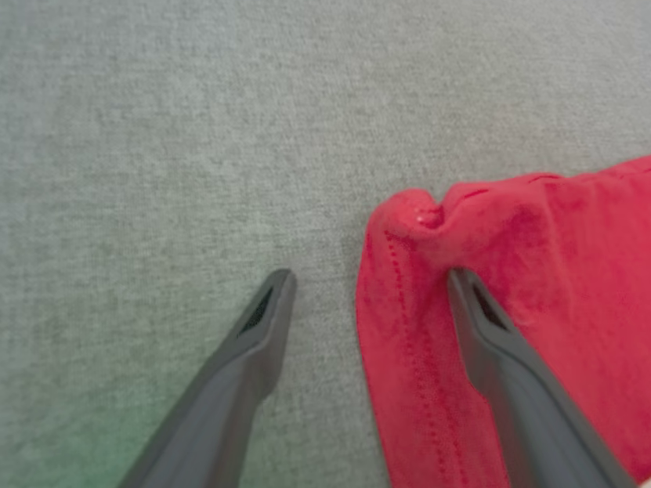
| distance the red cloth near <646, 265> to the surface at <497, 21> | 120 mm |
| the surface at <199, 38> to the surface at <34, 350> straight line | 100 mm |
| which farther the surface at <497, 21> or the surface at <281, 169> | The surface at <497, 21> |
